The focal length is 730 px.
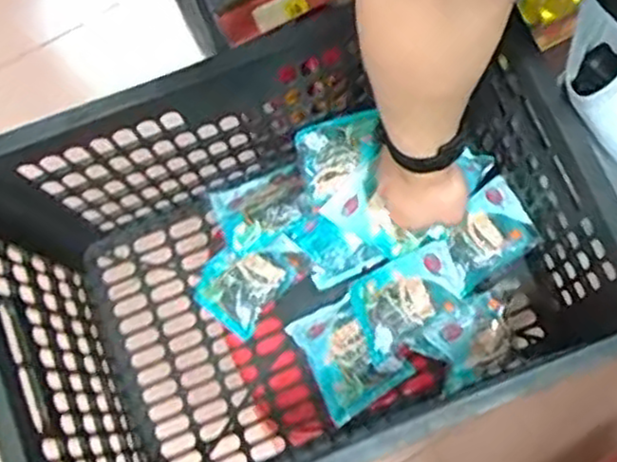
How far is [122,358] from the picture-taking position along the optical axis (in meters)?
0.804

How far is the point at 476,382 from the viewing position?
72.4 cm

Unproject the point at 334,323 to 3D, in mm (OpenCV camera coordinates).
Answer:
(28, 97, 770)

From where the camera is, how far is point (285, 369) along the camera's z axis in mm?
792

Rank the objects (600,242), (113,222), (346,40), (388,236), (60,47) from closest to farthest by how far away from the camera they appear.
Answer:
(600,242), (346,40), (388,236), (113,222), (60,47)

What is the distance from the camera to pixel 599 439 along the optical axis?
1129mm

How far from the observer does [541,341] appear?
757 mm

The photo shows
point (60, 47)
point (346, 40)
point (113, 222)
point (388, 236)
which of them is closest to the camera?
point (346, 40)

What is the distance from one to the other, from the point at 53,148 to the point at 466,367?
424 mm

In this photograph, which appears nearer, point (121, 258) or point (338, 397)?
point (338, 397)

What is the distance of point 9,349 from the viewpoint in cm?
60.0

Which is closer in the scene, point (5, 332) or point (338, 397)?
point (5, 332)

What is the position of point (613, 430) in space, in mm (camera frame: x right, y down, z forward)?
(484, 317, 1123)

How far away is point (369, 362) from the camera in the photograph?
735mm

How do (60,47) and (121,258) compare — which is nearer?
(121,258)

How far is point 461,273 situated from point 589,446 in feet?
1.928

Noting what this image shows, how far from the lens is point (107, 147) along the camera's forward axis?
66.3 cm

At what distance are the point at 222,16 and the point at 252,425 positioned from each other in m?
0.437

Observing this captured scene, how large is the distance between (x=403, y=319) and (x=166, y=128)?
288 mm

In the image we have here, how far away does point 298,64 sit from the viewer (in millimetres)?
663

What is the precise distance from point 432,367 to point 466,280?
0.109 m

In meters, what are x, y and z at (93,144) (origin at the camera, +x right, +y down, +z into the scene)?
(-0.184, -0.074, 0.650)

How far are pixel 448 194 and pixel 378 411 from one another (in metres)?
0.277
